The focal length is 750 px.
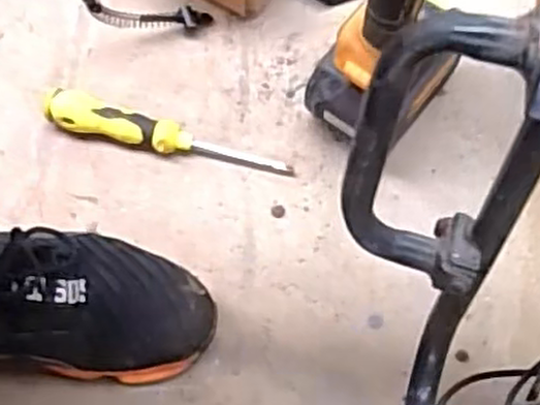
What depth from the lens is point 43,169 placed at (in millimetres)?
617

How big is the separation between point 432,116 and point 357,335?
0.197m

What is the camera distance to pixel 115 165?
0.616 meters

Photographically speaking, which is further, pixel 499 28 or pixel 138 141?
pixel 138 141

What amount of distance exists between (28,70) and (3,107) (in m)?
0.039

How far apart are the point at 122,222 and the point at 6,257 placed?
4.89 inches

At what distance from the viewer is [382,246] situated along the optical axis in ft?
1.284

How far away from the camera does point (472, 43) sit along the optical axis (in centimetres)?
30.9

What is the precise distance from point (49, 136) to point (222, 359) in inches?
9.18

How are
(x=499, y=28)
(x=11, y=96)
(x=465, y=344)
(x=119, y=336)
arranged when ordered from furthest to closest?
(x=11, y=96)
(x=465, y=344)
(x=119, y=336)
(x=499, y=28)

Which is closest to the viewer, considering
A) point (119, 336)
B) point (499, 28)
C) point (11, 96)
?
point (499, 28)

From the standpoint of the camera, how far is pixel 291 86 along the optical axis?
0.637 meters

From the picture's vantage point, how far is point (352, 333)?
0.565m

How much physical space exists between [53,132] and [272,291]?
224 millimetres

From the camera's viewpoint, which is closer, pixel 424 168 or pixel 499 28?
pixel 499 28

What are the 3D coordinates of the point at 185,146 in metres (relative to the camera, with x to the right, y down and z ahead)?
(-0.068, -0.045, 0.606)

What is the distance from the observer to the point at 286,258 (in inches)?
23.19

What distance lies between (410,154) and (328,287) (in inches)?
5.24

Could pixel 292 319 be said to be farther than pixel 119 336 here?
Yes

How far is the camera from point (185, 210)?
603 millimetres

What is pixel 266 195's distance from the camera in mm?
606

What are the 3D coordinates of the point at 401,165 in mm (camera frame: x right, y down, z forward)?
(107, -30, 615)

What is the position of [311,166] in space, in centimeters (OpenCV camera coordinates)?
(3.4, -2.9, 61.5)
